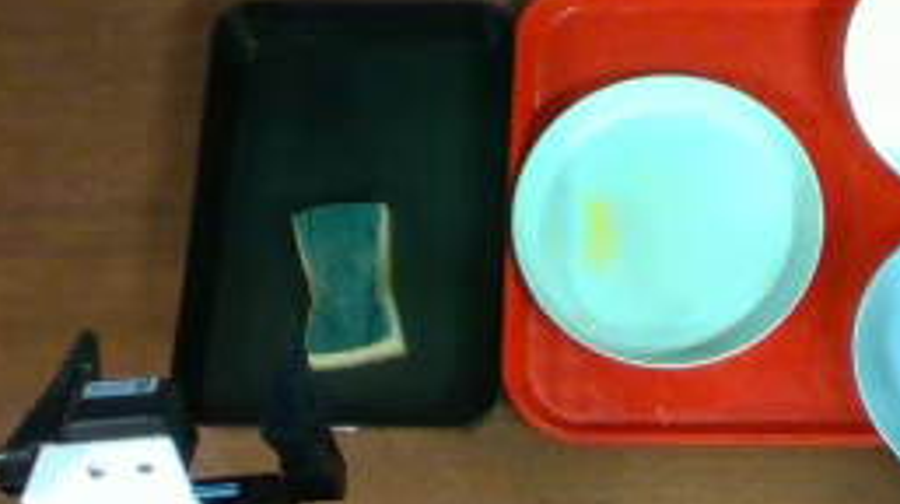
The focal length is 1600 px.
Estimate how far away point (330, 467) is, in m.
0.733
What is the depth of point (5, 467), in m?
0.705
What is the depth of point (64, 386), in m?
0.736
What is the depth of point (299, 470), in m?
0.719
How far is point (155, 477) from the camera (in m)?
0.705
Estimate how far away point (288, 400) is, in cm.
71.3
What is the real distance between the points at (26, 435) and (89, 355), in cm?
5.9
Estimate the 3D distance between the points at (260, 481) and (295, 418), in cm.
3.1
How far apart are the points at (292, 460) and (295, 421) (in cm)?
2.4
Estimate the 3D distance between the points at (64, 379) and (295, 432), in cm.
12.3
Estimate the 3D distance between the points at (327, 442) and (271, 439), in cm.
5.3
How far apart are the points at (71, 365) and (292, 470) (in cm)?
12.0
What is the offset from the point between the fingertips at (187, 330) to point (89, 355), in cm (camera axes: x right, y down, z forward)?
-4.7, 1.2, -0.1
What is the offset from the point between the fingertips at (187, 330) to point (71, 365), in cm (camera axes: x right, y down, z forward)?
-4.8, 1.4, -2.0
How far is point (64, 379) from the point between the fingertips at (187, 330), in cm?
5.9
